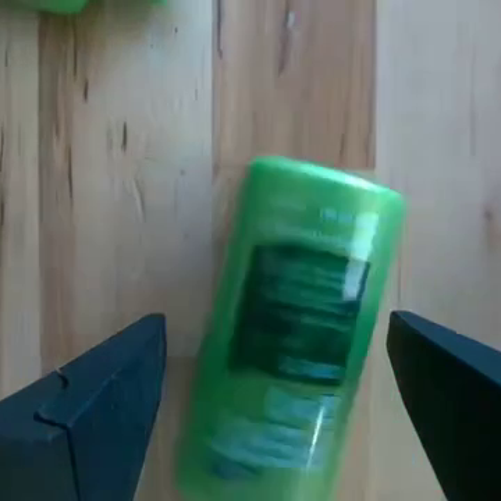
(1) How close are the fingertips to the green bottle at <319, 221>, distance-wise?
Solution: The distance from the fingertips to the green bottle at <319, 221> is 1.1 inches.
